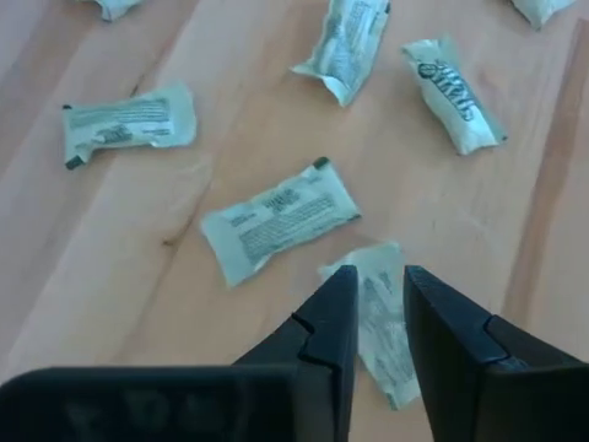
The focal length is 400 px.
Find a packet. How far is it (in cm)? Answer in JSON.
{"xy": [341, 60], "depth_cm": 17.8}
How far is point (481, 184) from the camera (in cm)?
16.8
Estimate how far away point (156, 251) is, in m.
0.163
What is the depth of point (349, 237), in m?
0.163
